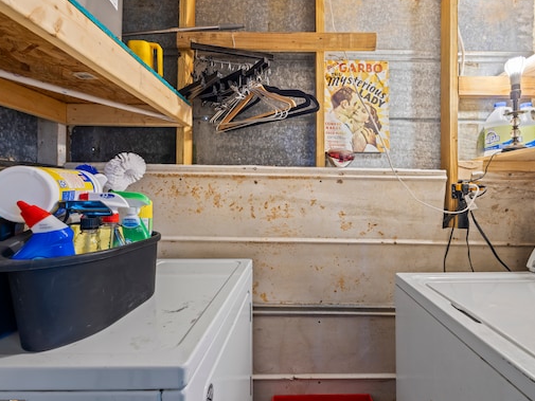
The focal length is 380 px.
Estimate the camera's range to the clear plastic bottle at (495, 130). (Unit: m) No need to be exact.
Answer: It's roughly 1.4 m from the lens.
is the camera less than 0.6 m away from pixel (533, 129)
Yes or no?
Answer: No
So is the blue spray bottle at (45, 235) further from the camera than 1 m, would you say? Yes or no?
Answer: No
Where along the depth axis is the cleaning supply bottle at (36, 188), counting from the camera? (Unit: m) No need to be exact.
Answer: Its depth is about 0.8 m.
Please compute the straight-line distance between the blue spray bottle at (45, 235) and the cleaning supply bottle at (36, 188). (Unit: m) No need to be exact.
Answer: Roughly 0.2 m in a straight line.
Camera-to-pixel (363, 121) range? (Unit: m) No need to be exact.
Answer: Pixel (363, 121) sits about 1.5 m away.
